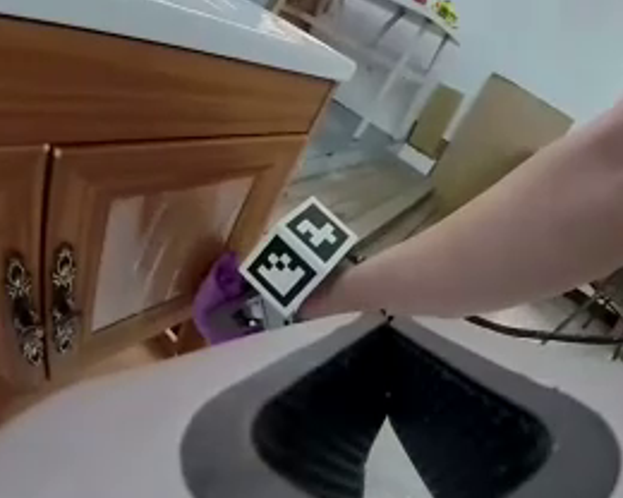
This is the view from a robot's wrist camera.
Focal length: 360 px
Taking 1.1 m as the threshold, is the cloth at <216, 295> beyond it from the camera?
no

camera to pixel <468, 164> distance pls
Pixel <468, 164> sits about 2.31 m away.

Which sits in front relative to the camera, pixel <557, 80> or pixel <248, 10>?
Pixel <248, 10>, I think.

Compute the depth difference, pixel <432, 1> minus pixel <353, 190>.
Pixel <432, 1> sits 0.39 m further back.

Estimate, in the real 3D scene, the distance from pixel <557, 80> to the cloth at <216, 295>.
Estimated: 2.45 m.

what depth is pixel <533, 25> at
Around 1.75 m.

